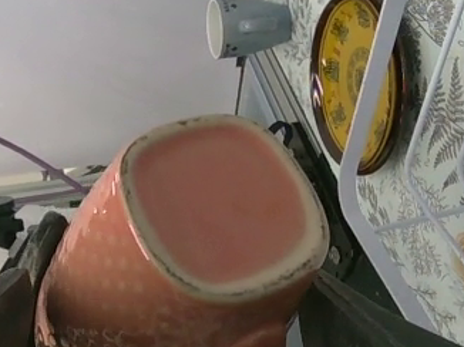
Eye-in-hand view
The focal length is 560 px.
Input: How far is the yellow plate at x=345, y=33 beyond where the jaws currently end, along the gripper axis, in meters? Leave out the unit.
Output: 0.355
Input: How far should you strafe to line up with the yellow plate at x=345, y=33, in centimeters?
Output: right by 15.6
